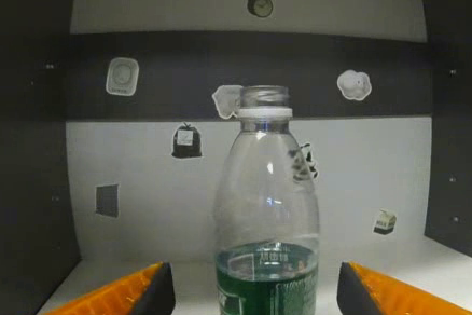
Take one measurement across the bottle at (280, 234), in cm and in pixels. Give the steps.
Physical span: about 5.7 cm
Opposite edges: (214, 237), (319, 233)
Span in the image = sqrt((319 - 214)^2 + (237 - 233)^2) = 105 px
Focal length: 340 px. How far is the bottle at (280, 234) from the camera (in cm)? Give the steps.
Depth = focal length * physical span / span in the image = 340 * 5.7 / 105 = 18.5 cm
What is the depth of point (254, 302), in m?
0.164
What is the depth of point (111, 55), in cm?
38.3
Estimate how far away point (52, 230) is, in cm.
30.9
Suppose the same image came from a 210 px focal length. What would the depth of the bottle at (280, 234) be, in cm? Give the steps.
Depth = focal length * physical span / span in the image = 210 * 5.7 / 105 = 11.4 cm
